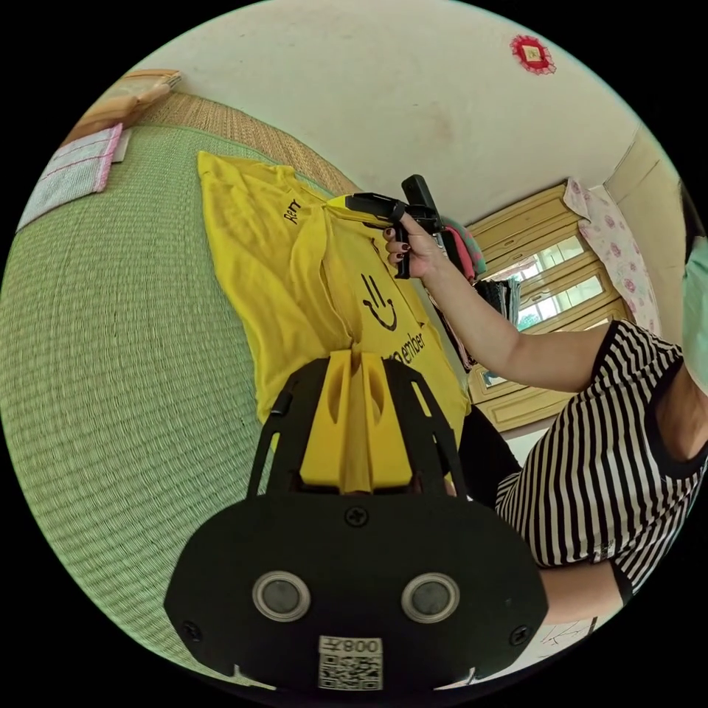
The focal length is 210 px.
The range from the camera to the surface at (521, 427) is 224.6 cm.
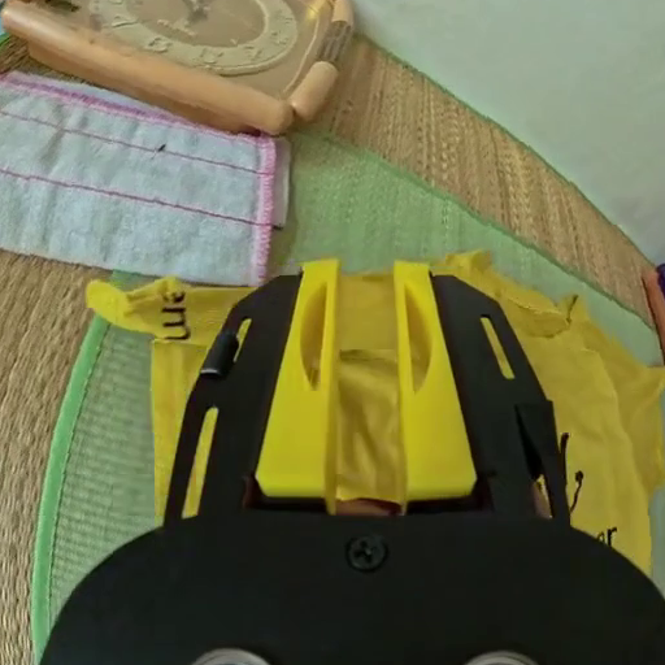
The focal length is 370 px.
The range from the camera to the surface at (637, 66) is 57.1 cm.
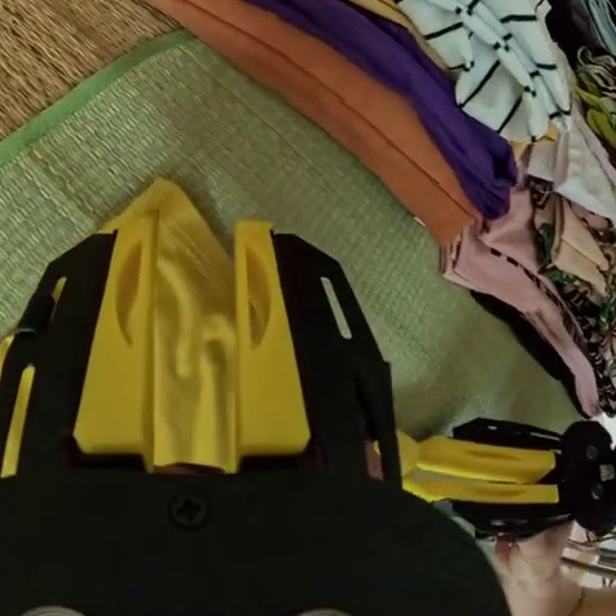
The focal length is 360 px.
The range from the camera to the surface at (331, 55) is 25.9 cm.
